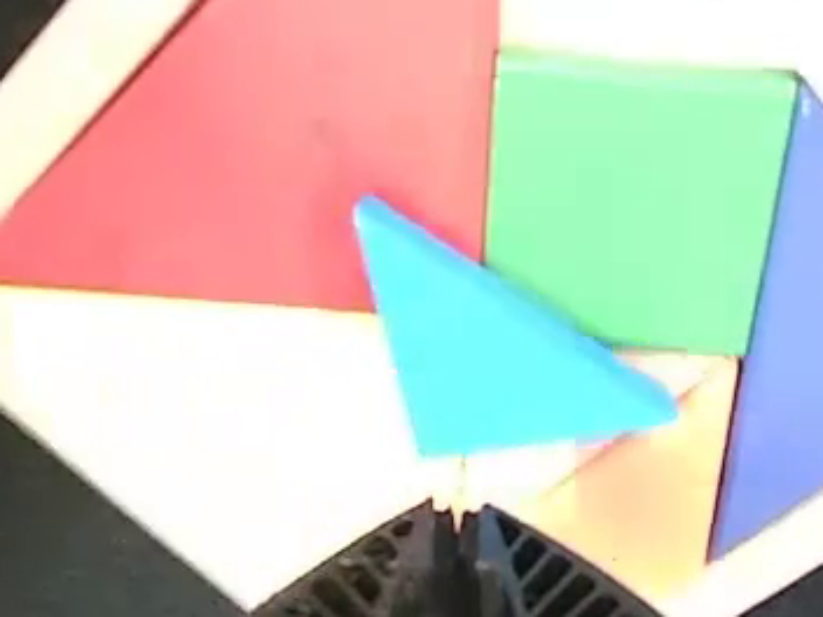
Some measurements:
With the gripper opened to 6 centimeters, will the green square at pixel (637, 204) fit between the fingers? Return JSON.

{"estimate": true}

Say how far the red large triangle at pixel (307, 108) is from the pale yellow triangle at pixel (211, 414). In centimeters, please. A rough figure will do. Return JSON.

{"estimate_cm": 5}

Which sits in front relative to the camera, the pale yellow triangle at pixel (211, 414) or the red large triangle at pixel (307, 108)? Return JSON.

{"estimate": "red large triangle"}

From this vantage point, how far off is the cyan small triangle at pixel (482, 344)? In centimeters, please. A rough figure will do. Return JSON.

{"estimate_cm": 13}

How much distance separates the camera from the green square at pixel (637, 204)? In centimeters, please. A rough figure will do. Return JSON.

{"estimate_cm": 13}

